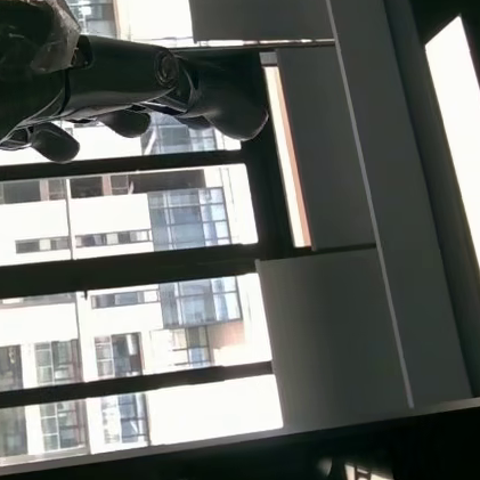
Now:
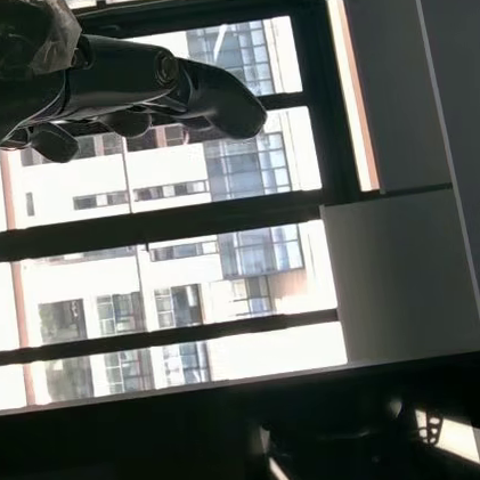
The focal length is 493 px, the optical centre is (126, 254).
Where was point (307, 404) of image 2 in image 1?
[237, 464]
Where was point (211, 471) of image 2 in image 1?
out of view
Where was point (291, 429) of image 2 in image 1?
out of view
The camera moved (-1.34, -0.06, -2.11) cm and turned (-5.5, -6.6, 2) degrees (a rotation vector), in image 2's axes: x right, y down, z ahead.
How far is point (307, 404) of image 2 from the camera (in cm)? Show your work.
Same point in image 1: (237, 464)
Lens distortion: small
With the camera's turn undone = (237, 464) rotated by (5.5, 6.6, -2) degrees = (300, 411)
Parallax in x = 300 − 307 = -7 px, too small to triangulate
Estimated depth ≈ 37.3 cm
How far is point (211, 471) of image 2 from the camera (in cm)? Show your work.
Same point in image 1: out of view, so can't triangulate
Estimated depth ≈ 37.1 cm
